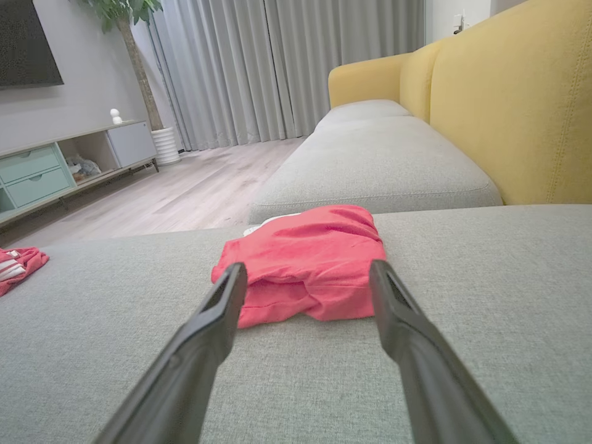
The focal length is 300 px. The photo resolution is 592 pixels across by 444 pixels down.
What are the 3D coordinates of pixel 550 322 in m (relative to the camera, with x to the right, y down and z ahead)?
(0.190, 0.074, 0.212)

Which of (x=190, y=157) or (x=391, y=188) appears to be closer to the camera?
(x=391, y=188)

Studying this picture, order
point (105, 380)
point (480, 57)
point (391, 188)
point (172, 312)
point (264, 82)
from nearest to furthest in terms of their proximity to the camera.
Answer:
point (105, 380) < point (172, 312) < point (391, 188) < point (480, 57) < point (264, 82)

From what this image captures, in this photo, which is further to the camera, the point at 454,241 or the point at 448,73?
the point at 448,73

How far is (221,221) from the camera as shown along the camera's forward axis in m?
1.593

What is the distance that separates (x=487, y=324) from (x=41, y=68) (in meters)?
3.144

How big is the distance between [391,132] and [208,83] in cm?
325.1

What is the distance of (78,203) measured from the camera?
243.1cm

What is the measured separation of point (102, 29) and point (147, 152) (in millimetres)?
1250

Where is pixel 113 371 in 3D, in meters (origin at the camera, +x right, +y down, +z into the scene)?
(-0.147, 0.120, 0.236)

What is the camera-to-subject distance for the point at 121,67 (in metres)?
3.180

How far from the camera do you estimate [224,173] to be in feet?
8.438

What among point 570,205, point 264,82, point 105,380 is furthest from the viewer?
point 264,82

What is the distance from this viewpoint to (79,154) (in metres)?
2.649

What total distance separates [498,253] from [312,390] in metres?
0.239

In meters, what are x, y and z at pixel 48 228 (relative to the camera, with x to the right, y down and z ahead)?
(-1.602, 0.042, 1.972)

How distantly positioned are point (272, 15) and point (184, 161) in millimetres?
1800

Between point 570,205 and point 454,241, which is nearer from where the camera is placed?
point 454,241

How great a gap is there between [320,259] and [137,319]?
0.612 feet

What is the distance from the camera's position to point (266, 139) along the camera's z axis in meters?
3.852

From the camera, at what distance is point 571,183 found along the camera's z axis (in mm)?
496

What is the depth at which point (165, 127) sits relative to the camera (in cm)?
377.6

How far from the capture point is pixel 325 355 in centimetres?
21.6
